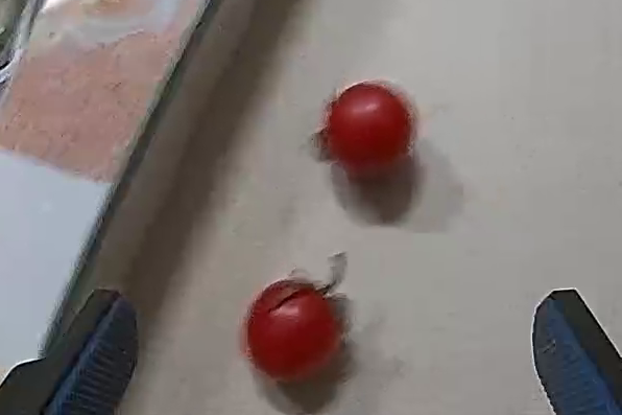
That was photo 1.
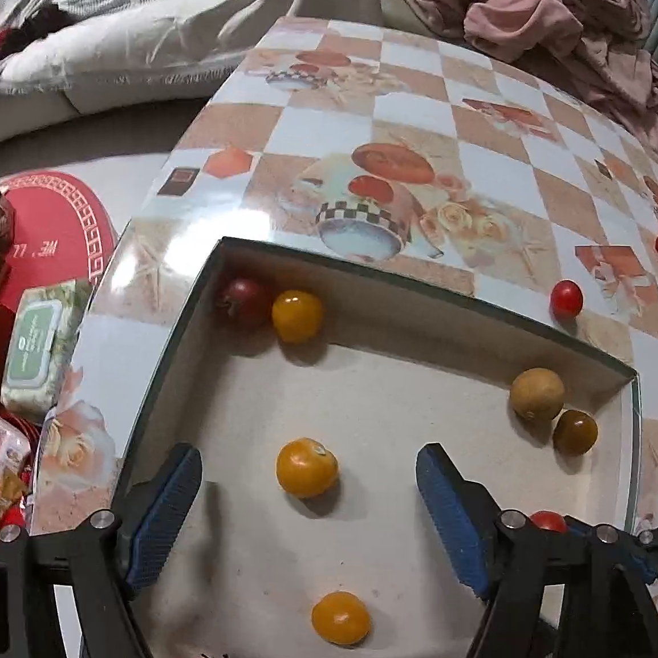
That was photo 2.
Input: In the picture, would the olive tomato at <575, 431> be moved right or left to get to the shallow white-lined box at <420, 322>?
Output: left
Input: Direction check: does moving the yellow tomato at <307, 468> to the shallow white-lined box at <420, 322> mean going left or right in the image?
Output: right
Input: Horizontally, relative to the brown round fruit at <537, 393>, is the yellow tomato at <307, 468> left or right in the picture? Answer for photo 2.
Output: left
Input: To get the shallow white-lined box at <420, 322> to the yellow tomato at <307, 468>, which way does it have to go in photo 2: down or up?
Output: down
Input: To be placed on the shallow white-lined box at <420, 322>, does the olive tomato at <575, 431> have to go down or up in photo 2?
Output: up
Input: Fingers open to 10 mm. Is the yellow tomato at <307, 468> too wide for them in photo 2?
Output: Yep.
